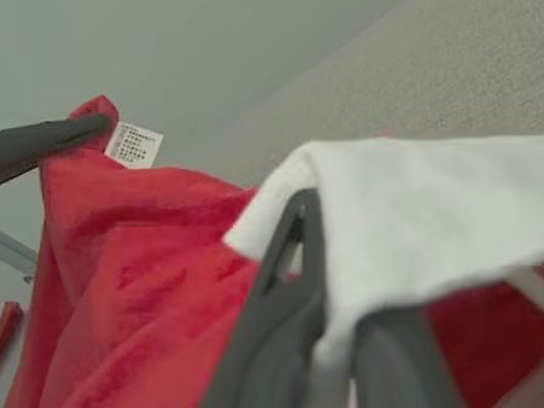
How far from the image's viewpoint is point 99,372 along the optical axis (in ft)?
0.898

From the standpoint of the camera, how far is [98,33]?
813 millimetres

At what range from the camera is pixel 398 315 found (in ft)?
0.255

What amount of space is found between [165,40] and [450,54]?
22.46 inches

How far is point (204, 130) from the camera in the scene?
90.4 cm

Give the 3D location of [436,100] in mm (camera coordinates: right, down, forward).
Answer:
(82, -51, 290)

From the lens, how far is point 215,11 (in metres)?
0.761

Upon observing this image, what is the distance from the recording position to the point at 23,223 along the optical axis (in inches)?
45.31

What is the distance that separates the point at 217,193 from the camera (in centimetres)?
30.0

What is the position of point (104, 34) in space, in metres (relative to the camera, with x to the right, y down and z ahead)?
(-0.228, -0.232, 0.812)

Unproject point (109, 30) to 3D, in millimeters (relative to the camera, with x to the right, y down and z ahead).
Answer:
(-220, -236, 807)

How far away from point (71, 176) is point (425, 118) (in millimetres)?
181

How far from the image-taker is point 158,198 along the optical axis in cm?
30.2

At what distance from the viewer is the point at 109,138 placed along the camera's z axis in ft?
1.075
